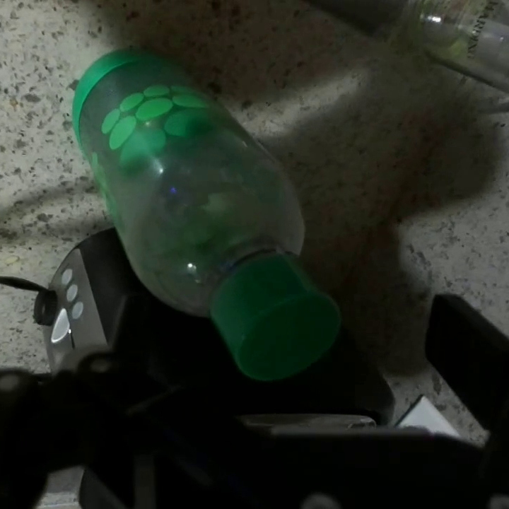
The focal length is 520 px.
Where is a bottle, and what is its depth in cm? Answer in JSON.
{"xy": [193, 182], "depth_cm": 21.1}
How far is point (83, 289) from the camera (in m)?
0.377
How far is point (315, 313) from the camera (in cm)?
18.1
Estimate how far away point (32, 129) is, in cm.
36.6
